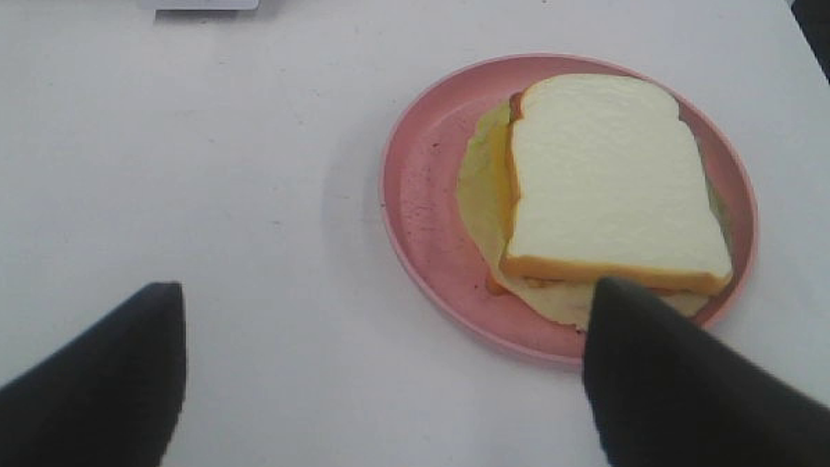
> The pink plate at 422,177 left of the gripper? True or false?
false
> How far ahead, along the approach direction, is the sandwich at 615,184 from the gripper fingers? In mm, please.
Still 234 mm.
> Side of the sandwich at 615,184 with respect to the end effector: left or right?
Right, as far as I can tell.
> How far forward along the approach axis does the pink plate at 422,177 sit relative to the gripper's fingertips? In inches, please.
It's 11.7 in.
